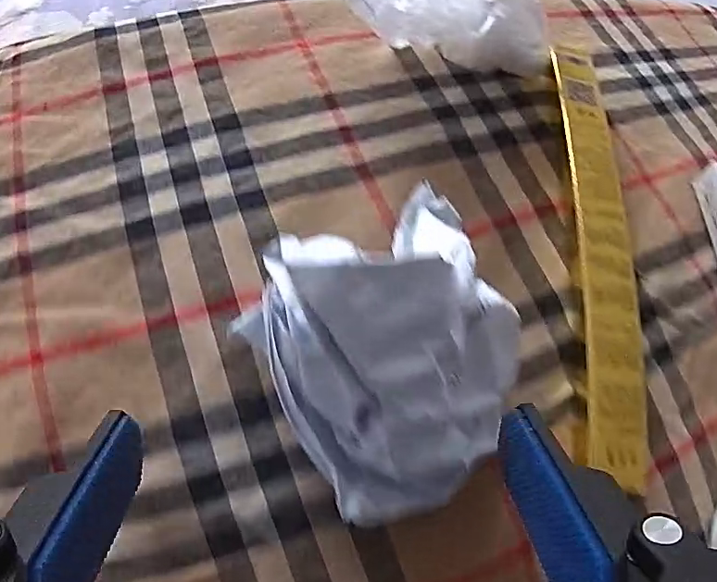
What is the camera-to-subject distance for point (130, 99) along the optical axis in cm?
16.8

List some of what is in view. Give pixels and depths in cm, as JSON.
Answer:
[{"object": "crumpled grey wrapper", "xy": [383, 349], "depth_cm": 9.8}, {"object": "plaid blanket", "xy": [45, 233], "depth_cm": 14.4}, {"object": "long yellow box", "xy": [597, 251], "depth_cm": 15.4}]

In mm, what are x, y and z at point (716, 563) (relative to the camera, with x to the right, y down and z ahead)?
(55, 42, 67)

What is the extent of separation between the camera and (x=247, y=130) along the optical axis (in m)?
0.169

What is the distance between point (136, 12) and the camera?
0.500 m

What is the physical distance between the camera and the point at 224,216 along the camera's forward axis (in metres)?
0.155

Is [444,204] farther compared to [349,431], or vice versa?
[444,204]

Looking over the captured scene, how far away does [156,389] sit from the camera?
0.436 ft

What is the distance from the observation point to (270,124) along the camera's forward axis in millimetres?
171

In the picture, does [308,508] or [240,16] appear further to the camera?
[240,16]

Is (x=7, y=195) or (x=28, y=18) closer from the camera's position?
(x=7, y=195)

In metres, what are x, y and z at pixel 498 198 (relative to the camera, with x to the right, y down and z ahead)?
(0.044, -0.028, 0.172)

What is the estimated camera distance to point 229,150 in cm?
16.4

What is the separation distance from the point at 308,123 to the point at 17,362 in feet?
0.366

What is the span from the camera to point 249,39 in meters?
0.185

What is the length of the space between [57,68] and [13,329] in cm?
9.8

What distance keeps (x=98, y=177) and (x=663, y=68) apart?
23.7cm

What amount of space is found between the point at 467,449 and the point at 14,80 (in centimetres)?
18.7
